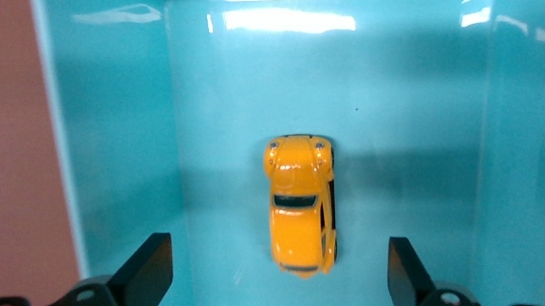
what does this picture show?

An orange-yellow toy car sits in a glossy light blue bin, with black gripper fingers showing at the bottom edge.

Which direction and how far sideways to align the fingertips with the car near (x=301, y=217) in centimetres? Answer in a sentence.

The TCP must translate sideways to align with the car near (x=301, y=217), by 0.9 centimeters to the right.

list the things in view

toy car, blue bin, black gripper fingers, brownish surface

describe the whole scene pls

The camera looks down into a shiny blue container holding one orange-yellow toy car with dark windows. Two black gripper fingers come in from the bottom of the frame, and a brownish surface is visible outside the container on the left. Bright reflections show along the top.

